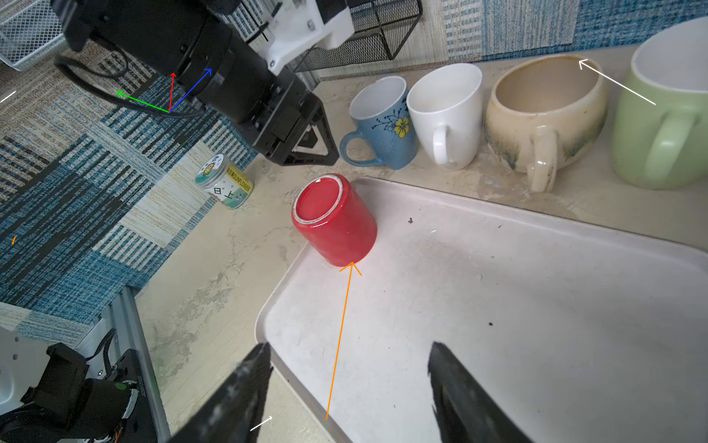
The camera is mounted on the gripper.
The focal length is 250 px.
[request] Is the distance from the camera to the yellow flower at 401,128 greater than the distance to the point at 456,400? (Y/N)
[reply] Y.
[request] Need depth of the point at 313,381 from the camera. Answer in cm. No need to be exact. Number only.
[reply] 27
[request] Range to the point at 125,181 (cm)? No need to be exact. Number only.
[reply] 56
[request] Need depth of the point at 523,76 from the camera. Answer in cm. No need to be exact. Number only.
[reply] 27
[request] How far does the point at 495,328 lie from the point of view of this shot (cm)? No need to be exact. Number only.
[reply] 22
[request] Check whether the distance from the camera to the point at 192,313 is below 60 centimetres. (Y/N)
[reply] Y.
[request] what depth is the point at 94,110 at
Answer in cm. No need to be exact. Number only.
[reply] 50
